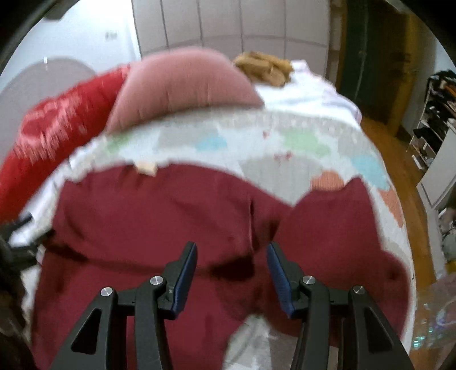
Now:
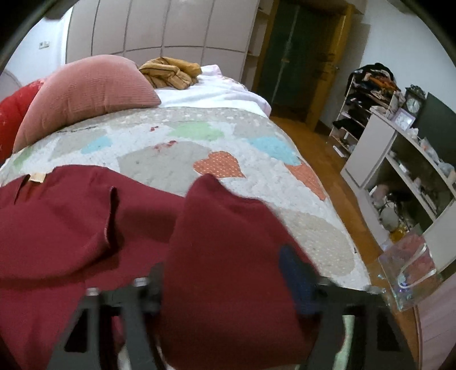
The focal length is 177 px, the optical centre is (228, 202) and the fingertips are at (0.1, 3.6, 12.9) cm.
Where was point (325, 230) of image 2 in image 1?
[397, 256]
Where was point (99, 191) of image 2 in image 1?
[232, 197]
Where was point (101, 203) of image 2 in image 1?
[237, 209]
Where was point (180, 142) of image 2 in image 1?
[296, 154]
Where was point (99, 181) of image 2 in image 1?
[229, 187]
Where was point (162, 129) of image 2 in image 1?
[274, 136]
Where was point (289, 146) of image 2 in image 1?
[381, 167]
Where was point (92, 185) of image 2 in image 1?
[221, 190]
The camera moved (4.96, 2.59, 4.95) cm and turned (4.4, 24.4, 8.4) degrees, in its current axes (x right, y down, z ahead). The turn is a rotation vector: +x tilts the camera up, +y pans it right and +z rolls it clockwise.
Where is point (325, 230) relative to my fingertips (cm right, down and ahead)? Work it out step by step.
Match in image 1: (397, 256)
Lens distortion: too large to triangulate
Depth ≈ 18.0 cm
Right of the camera ≈ 11.2 cm
Down from the camera ≈ 3.3 cm
Offset = (right, down, depth) − fingertips = (11.2, 3.3, 18.0) − (0.1, 3.6, 12.9) = (11.1, -0.3, 5.1) cm
Would closing now pinch that exact spot? no
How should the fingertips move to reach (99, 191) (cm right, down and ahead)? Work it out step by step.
Match in image 1: (232, 197)
Lens distortion: too large to triangulate
Depth ≈ 14.3 cm
Right of the camera ≈ -13.1 cm
Down from the camera ≈ -1.1 cm
Offset = (right, down, depth) − fingertips = (-13.1, -1.1, 14.3) − (0.1, 3.6, 12.9) = (-13.2, -4.7, 1.4) cm
Would closing now pinch that exact spot? no
